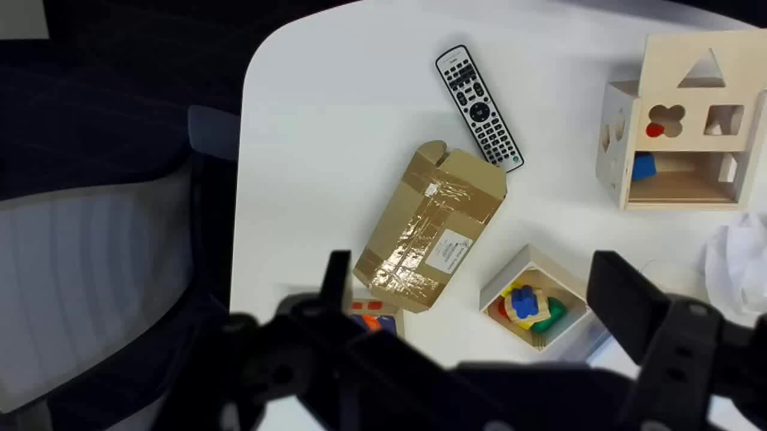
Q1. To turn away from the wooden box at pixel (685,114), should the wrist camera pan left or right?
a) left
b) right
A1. a

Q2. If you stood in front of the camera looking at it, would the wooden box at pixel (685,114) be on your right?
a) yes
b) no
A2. b

